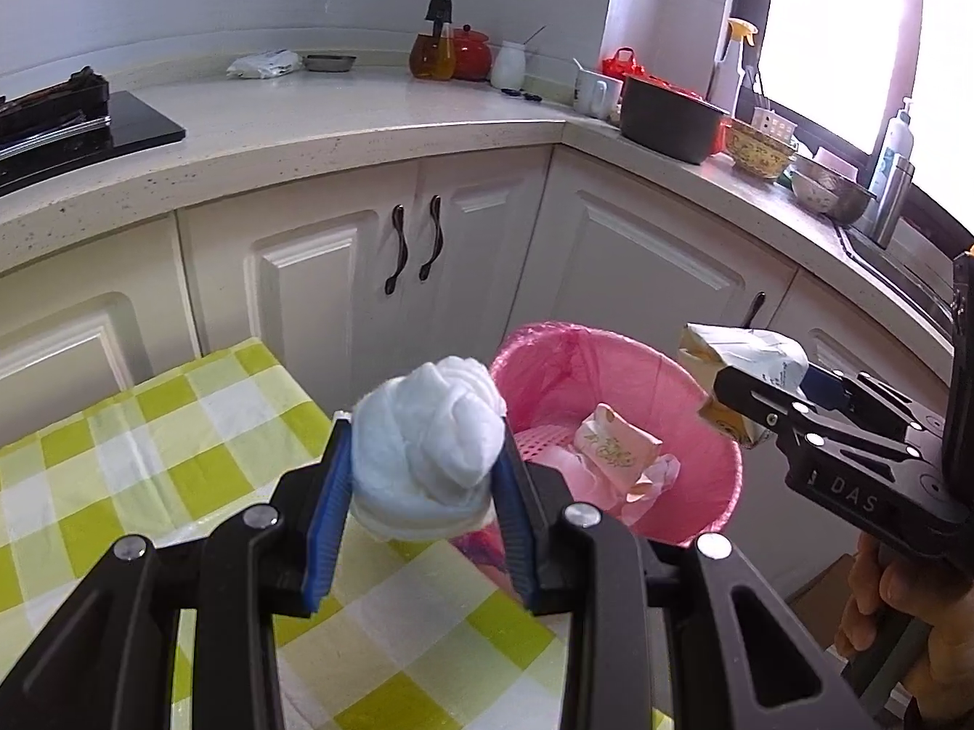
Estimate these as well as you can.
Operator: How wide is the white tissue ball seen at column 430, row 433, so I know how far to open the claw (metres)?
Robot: 0.037 m
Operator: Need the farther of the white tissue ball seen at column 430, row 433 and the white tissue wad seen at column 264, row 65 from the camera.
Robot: The white tissue wad
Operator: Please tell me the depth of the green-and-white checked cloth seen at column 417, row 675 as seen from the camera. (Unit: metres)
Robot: 0.217 m
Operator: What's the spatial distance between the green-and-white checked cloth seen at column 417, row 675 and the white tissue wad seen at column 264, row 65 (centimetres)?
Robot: 86.6 cm
